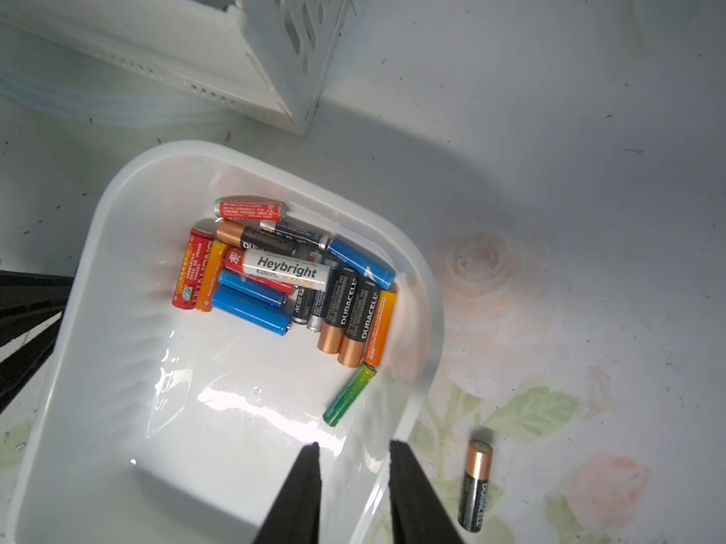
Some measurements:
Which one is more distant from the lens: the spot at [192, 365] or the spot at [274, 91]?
The spot at [192, 365]
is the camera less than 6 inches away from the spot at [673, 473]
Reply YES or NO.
NO
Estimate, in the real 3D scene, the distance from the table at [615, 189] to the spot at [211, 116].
9.9 inches
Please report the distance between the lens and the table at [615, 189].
7.4 inches
